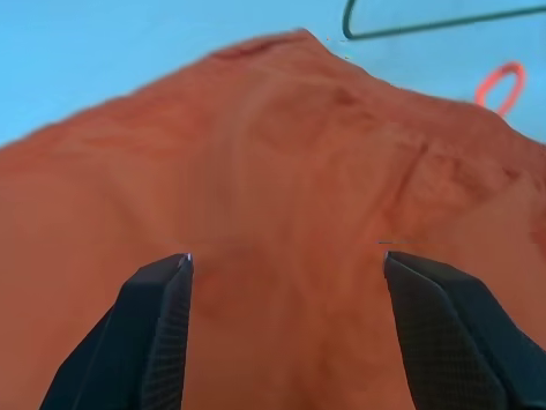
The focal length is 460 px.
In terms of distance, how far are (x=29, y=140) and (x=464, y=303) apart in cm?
25.5

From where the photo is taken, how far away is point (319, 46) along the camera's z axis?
1.022 ft

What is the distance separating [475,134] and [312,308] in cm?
14.7

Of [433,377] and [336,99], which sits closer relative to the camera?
[433,377]

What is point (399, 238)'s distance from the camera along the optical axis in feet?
0.729

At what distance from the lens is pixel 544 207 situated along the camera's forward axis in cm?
23.3

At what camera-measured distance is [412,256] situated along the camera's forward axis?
9.9cm

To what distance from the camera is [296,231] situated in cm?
22.0

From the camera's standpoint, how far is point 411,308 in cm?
9.0

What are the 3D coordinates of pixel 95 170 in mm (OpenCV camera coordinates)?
(-96, -19, 242)

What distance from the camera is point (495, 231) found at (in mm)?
223

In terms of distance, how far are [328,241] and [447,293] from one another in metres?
0.142

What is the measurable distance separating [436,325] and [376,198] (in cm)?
16.2

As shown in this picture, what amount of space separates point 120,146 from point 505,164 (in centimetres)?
21.2

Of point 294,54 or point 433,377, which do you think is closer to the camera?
point 433,377

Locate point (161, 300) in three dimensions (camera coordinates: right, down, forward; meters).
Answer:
(-0.018, 0.016, 0.074)

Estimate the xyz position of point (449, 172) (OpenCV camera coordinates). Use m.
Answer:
(0.094, -0.017, 0.248)

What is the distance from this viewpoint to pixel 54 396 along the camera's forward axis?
0.199ft

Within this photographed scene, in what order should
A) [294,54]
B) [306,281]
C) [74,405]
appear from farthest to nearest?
[294,54] > [306,281] > [74,405]

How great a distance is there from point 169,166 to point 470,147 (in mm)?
168

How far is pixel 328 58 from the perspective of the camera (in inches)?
12.02

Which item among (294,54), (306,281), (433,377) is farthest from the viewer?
(294,54)
